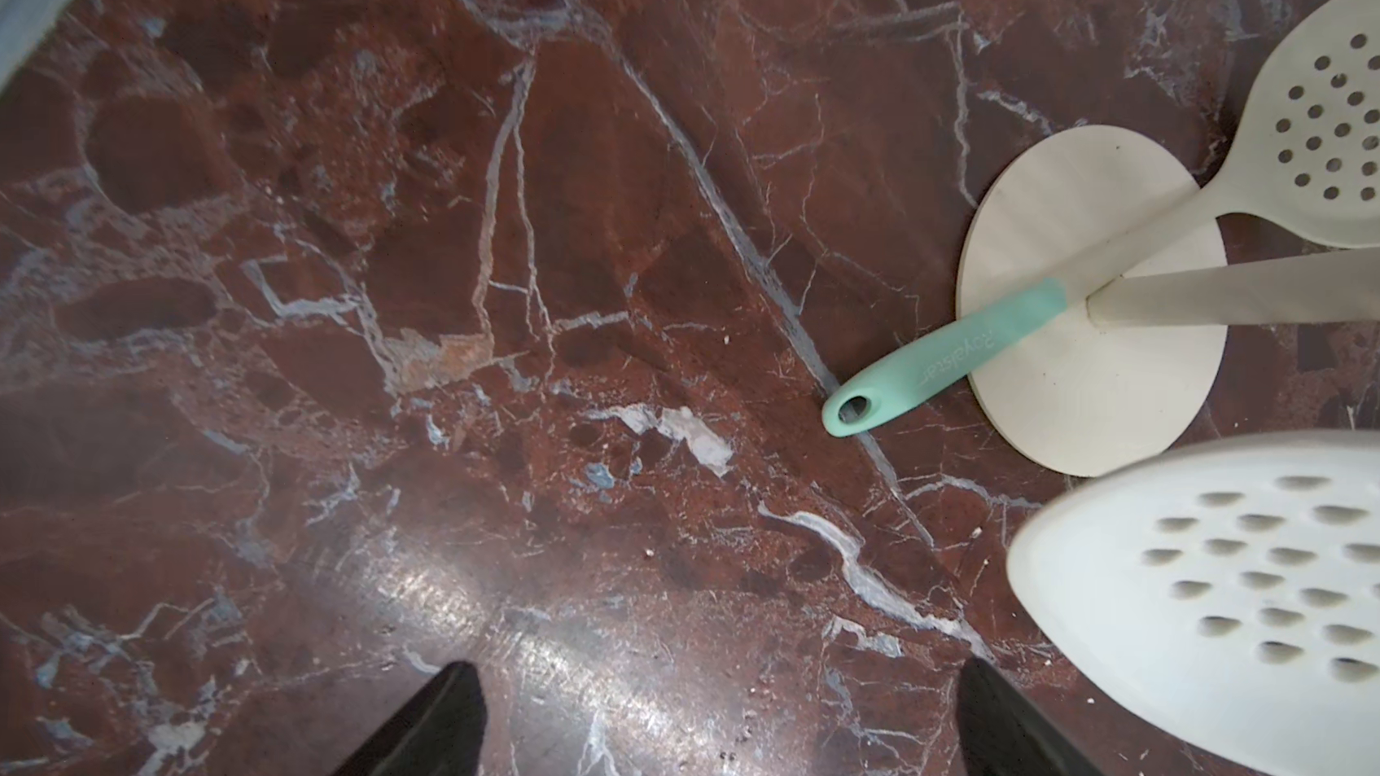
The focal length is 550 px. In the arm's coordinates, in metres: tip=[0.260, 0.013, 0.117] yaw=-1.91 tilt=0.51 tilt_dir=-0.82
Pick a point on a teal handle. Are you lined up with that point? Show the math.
Teal handle: pixel (901, 381)
Spot straight below the gripper: (648, 521)
Offset right in the picture: about 0.092 m
Offset up in the picture: about 0.047 m
Picture right, in the arm's axes = (cos(yaw), sin(yaw)) = (cos(-1.91), sin(-1.91)) = (-0.333, -0.943)
Picture up, in the arm's axes = (-sin(yaw), cos(yaw)) = (0.943, -0.333)
Move = offset right * picture right + offset up * picture up = 0.092 * (-0.333, -0.943) + 0.047 * (0.943, -0.333) = (0.014, -0.102) m
New position = tip + move = (0.260, 0.013) + (0.014, -0.102) = (0.274, -0.089) m
Length of the move = sqrt(0.014^2 + (-0.102)^2) = 0.103 m
Lined up (within 0.02 m)? 0.103 >= 0.02, so no
